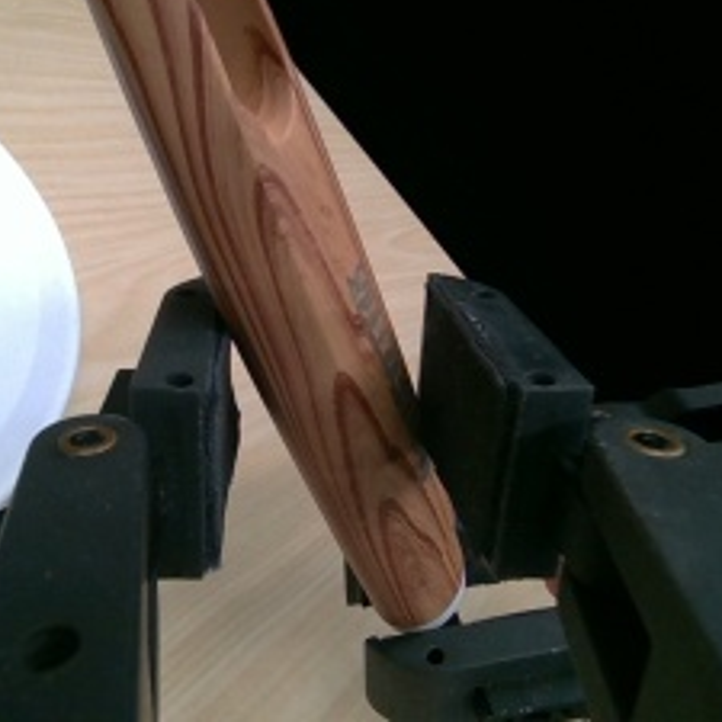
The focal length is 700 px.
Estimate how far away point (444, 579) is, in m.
0.109
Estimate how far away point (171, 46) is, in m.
0.078
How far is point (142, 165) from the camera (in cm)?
31.5
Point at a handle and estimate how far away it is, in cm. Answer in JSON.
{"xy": [174, 1], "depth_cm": 7.7}
